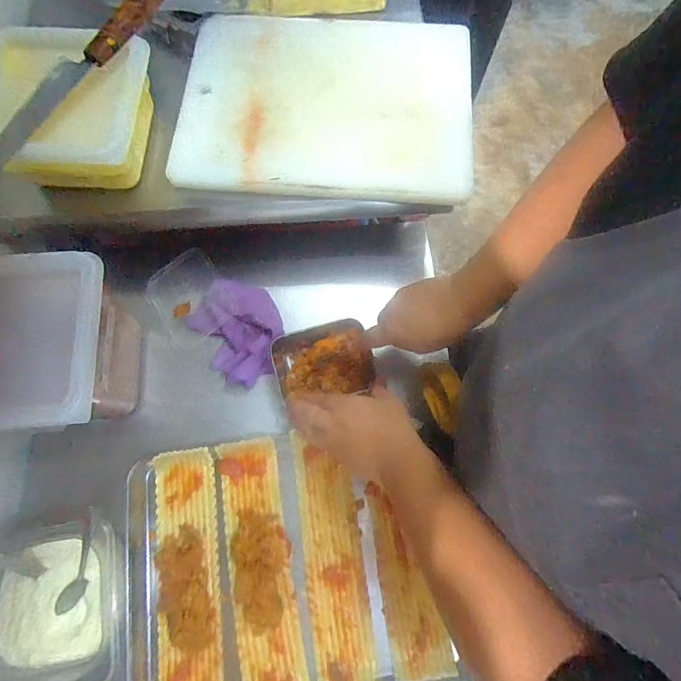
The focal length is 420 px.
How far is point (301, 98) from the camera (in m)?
0.57
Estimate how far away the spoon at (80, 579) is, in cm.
48.2
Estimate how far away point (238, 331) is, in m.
0.59
